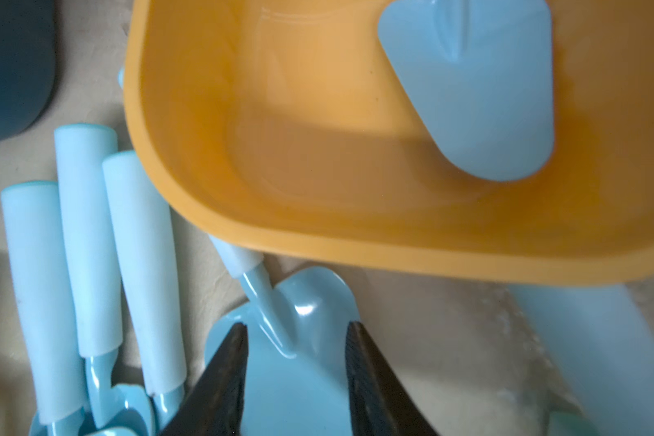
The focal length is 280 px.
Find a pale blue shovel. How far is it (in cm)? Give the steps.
Position in the image: (465, 42)
Endpoints: (391, 64), (551, 60)
Apparent span = √((551 − 391)² + (64 − 60)²) = 160 px
Actual span ≈ 6.6 cm
Distance = focal length × actual span / apparent span = 280 × 6.6 / 160 = 11.6 cm
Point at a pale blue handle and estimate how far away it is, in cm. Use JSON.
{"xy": [31, 201], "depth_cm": 13.1}
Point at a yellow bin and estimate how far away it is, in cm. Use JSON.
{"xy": [285, 146], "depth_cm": 13.9}
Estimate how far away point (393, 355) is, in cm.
12.5
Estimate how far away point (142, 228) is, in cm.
12.8
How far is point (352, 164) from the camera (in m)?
0.14
